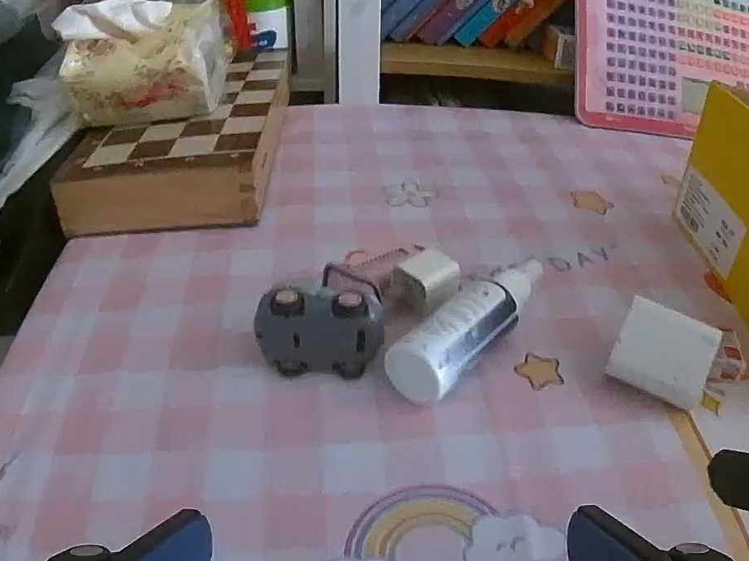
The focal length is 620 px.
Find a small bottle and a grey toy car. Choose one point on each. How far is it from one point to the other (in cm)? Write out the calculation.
Small bottle: pixel (438, 351), depth ~ 27.6 cm
Grey toy car: pixel (306, 329), depth ~ 28.7 cm
Difference in the image plane ~ 6.2 cm
Depth difference = 28.7 - 27.6 = 1.1 cm
Distance = sqrt(difference in the image plane**2 + depth difference**2) = sqrt(6.2**2 + 1.1**2) = 6.3 cm
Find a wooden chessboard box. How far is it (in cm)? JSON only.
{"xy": [178, 173], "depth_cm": 37.0}
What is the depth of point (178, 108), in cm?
40.8
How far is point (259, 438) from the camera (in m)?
0.28
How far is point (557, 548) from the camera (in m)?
0.24
